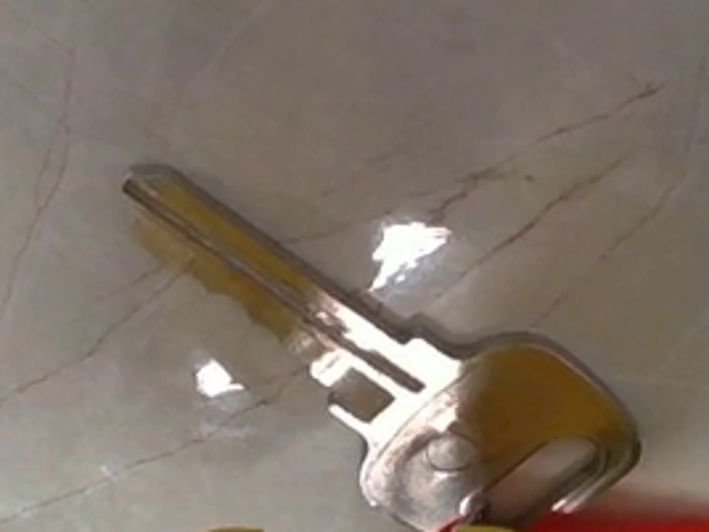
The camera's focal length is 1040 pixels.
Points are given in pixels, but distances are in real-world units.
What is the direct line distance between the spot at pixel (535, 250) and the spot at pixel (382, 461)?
28mm
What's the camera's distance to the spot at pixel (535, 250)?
87mm
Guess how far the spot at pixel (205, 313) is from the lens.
94mm
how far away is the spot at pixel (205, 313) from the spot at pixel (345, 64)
28mm
